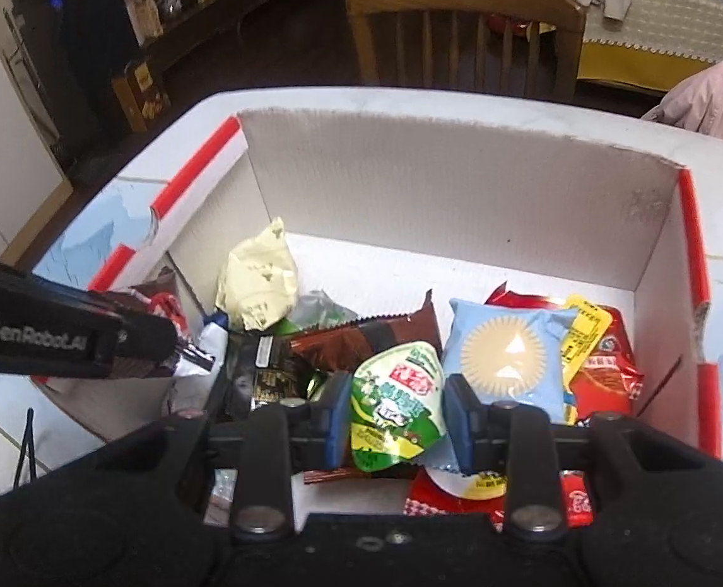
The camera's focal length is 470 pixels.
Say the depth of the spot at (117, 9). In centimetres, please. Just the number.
175
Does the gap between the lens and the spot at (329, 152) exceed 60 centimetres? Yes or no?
no
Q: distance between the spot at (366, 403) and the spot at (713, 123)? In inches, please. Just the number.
26
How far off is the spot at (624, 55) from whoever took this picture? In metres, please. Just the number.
1.41
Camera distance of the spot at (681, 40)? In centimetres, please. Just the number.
125
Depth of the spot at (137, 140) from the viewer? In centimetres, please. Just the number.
201
